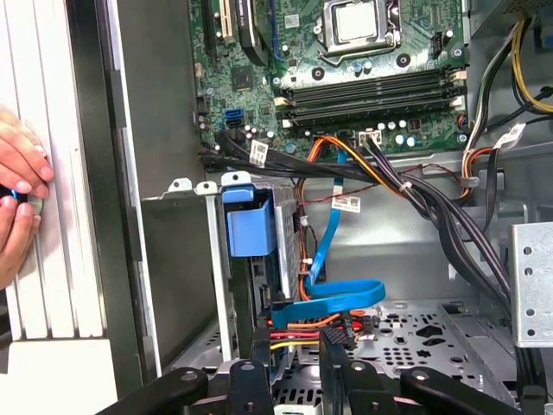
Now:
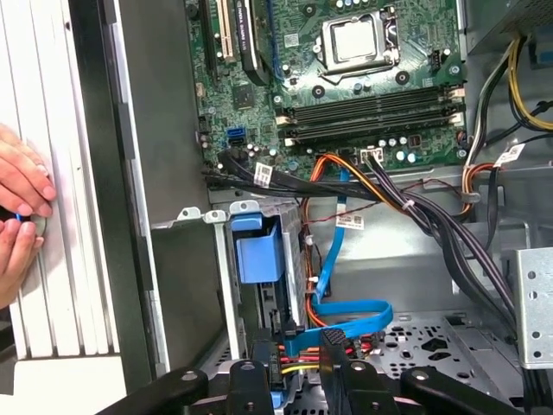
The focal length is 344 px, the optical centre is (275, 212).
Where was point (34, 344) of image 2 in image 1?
[28, 326]
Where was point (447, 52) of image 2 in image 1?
[449, 34]
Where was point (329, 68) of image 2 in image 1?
[329, 50]
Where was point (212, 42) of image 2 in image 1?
[211, 22]
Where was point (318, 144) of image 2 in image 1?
[316, 127]
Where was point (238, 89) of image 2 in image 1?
[238, 70]
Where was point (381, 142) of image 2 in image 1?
[380, 125]
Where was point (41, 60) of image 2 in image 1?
[40, 39]
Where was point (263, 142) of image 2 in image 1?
[262, 124]
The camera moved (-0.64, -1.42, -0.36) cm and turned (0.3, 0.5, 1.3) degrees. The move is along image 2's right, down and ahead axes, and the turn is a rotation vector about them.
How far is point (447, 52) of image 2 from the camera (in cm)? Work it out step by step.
Same point in image 1: (449, 34)
Lens distortion: small
Without the rotation = (449, 34) rotated by (-0.3, -0.5, -1.3) degrees = (441, 33)
Shift in y = 33 - 52 = -19 px
Pixels from centre = 33 - 212 = -179 px
Depth = (focal length · move down - pixels from centre · move ahead) / shift = (344 · (-1.42) - (-179) · (-0.36)) / (-19) = (-488.48 - 64.44) / (-19) = -552.92 / (-19) = 29.1 cm
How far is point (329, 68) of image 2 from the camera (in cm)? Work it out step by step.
Same point in image 1: (329, 50)
Lens distortion: small
Without the rotation = (329, 50) rotated by (-0.3, -0.5, -1.3) degrees = (322, 51)
Shift in y = 51 - 68 = -17 px
Pixels from centre = 51 - 212 = -161 px
Depth = (focal length · move down - pixels from centre · move ahead) / shift = (344 · (-1.42) - (-161) · (-0.36)) / (-17) = (-488.48 - 57.96) / (-17) = -546.44 / (-17) = 32.1 cm
